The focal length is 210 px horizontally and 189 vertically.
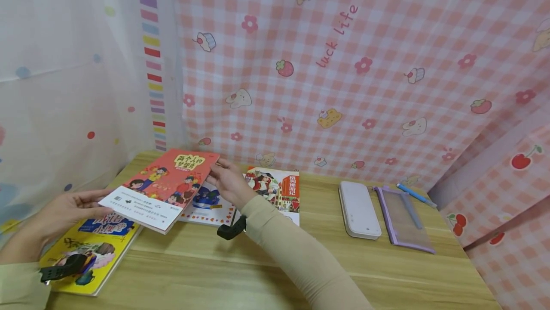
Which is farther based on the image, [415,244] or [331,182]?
[331,182]

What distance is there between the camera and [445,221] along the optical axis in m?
0.655

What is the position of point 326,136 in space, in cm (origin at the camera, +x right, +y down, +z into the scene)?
(14.8, -6.3, 64.6)

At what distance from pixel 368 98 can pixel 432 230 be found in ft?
1.526

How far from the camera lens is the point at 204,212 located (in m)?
0.559

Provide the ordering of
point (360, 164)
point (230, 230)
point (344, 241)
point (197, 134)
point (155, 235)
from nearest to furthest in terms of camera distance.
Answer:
point (230, 230), point (155, 235), point (344, 241), point (197, 134), point (360, 164)

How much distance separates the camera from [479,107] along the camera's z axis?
1.781ft

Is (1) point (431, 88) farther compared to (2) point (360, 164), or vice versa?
(2) point (360, 164)

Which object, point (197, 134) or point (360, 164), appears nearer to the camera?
point (197, 134)

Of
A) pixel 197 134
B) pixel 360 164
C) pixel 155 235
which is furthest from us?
pixel 360 164

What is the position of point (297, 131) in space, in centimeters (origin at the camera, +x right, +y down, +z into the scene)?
(6.1, -7.9, 64.7)

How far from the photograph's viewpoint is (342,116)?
1.969ft

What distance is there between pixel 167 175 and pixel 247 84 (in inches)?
12.73

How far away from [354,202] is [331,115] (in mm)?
289

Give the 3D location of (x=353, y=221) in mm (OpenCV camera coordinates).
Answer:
(206, 200, 584)

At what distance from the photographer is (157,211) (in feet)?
1.490

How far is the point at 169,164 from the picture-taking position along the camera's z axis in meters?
0.564

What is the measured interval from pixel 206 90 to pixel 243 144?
8.75 inches

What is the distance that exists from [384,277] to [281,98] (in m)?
0.551

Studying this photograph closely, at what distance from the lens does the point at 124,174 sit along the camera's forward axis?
2.093 ft

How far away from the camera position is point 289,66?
53.3 centimetres

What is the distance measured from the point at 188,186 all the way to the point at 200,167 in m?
0.063

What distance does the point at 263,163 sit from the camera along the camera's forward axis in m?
0.740
